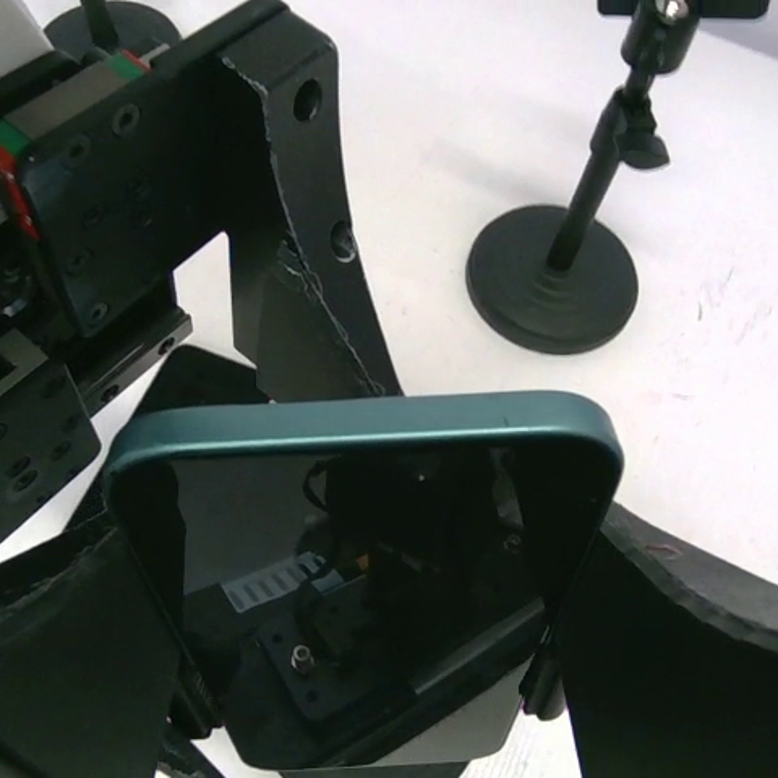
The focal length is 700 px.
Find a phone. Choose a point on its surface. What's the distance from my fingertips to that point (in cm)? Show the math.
Where the fingertips would meet: at (369, 479), depth ≈ 14.9 cm
Phone: at (363, 534), depth ≈ 10.7 cm
Ahead = object depth - fingertip depth = 10.7 - 14.9 = -4.2 cm
Right of the fingertips ≈ -0.1 cm
Down from the fingertips ≈ 0.3 cm
Distance = √(ahead² + right² + down²) = √((-4.2)² + (-0.1)² + 0.3²) = 4.2 cm
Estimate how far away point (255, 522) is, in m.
0.102
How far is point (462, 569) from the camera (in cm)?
11.7
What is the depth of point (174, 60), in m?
0.121
